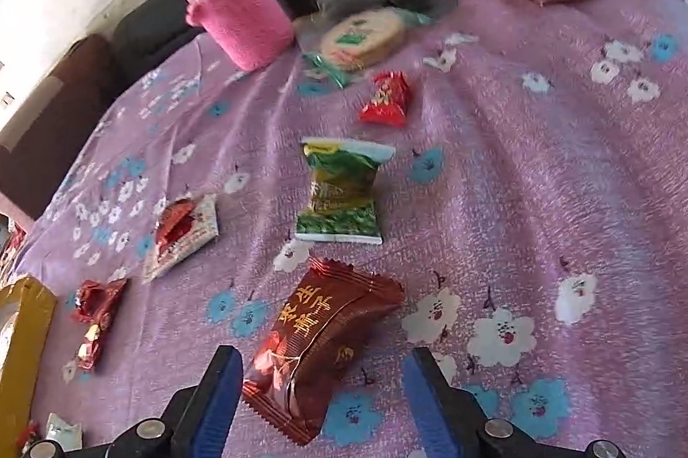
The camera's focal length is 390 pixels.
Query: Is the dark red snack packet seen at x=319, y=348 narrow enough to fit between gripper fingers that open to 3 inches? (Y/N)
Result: Y
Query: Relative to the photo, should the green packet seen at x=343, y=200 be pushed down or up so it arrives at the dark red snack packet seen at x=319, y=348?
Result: down
